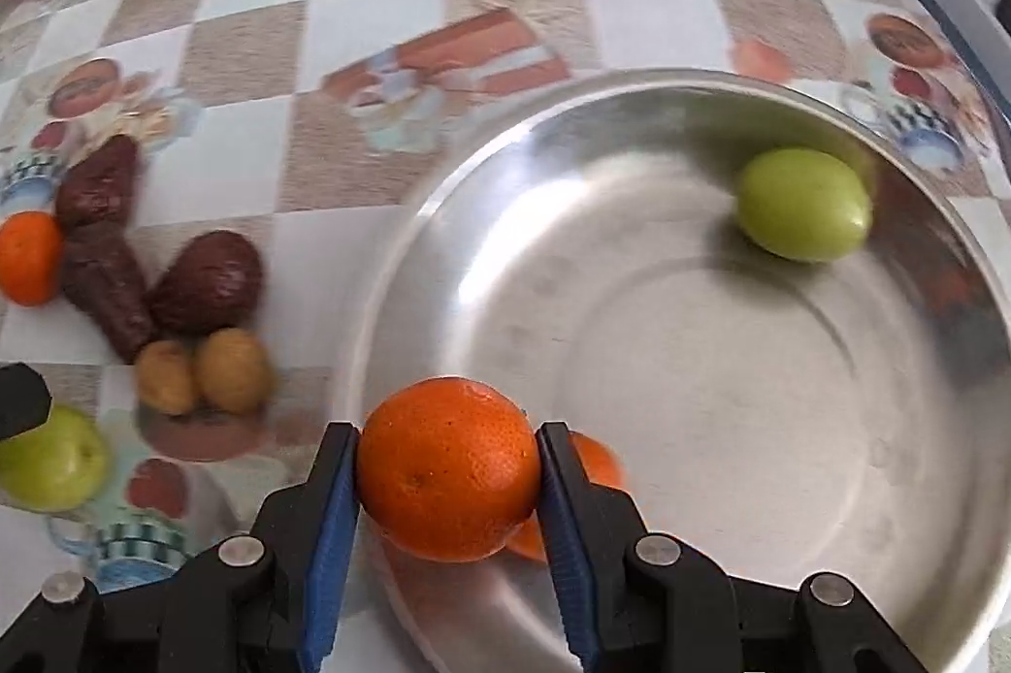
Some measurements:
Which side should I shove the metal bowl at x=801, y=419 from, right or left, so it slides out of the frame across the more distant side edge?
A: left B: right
B
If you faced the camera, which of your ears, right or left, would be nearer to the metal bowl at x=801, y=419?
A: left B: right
A
